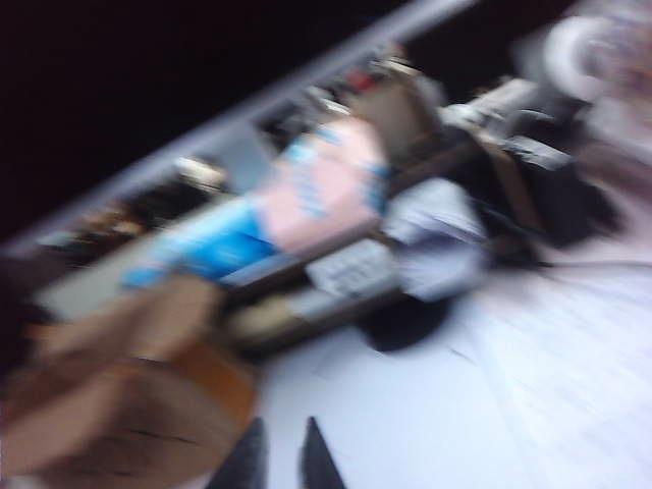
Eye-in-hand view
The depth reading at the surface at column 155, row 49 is 48.2 centimeters.
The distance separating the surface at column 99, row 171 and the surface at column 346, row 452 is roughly 41.6 centimeters.
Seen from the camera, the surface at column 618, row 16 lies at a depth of 42.7 centimeters.
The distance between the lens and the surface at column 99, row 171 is 54.3 centimeters.
